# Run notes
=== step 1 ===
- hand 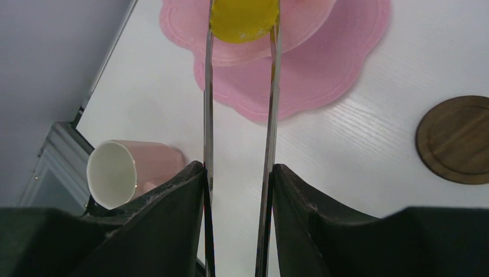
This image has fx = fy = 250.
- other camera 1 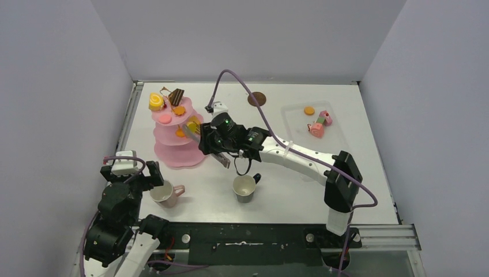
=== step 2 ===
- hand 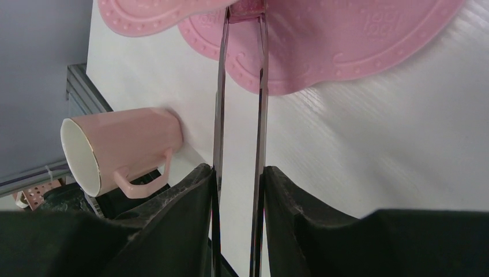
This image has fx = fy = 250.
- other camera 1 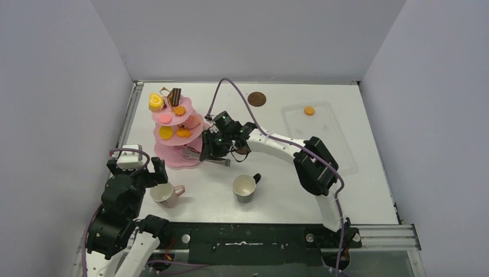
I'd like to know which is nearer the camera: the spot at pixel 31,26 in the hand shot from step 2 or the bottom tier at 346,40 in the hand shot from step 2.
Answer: The bottom tier at 346,40 in the hand shot from step 2
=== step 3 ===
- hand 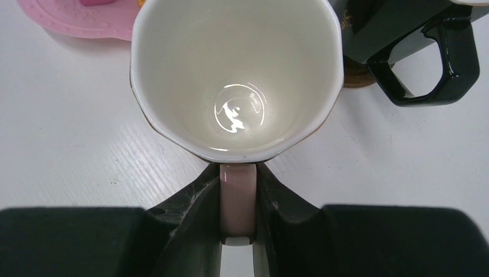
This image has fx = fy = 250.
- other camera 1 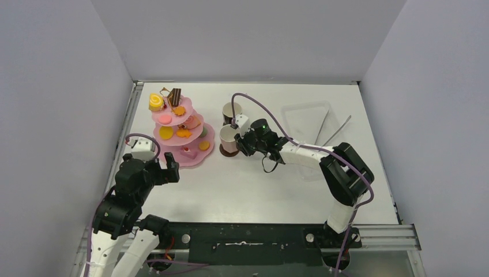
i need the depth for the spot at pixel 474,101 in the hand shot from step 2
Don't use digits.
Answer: Fourteen centimetres
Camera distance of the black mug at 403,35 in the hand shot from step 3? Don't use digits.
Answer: Fourteen centimetres
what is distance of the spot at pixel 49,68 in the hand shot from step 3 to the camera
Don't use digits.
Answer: Twenty-two centimetres
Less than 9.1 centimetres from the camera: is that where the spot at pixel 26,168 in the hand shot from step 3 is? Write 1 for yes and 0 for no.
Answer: 0
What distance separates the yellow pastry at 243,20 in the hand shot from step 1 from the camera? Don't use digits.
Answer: Fifteen centimetres
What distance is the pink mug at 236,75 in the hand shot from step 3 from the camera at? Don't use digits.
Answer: Thirteen centimetres
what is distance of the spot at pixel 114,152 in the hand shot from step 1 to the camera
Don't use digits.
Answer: Thirty-one centimetres
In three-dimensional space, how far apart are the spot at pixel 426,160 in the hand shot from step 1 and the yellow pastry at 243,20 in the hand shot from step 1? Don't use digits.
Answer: Twenty-four centimetres
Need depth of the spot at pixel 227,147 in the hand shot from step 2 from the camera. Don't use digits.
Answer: Twenty-seven centimetres
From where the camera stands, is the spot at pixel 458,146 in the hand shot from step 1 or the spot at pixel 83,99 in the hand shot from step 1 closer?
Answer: The spot at pixel 458,146 in the hand shot from step 1
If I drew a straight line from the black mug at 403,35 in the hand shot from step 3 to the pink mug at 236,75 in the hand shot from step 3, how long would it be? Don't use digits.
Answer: Ten centimetres
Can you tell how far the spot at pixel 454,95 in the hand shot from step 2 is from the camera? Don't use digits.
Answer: Fifteen centimetres
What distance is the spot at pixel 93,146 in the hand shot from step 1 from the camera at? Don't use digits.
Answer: Forty-seven centimetres
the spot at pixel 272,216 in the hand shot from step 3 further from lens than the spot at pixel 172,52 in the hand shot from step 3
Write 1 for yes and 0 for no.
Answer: 0
